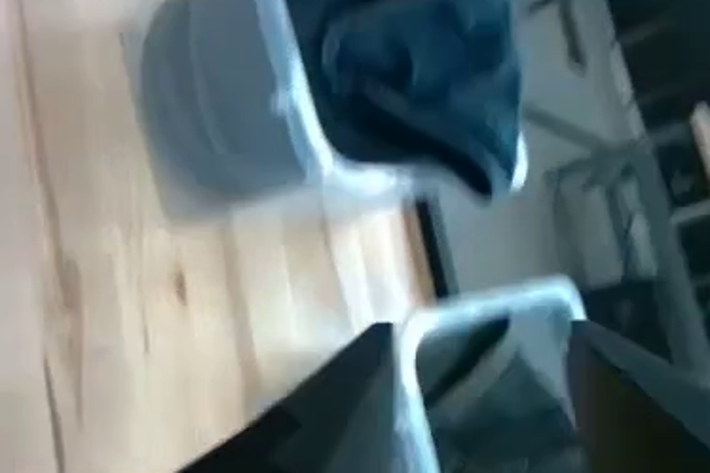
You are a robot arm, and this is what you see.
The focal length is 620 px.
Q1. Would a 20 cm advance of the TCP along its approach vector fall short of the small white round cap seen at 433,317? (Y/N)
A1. I don't see the small white round cap anywhere in the frame.

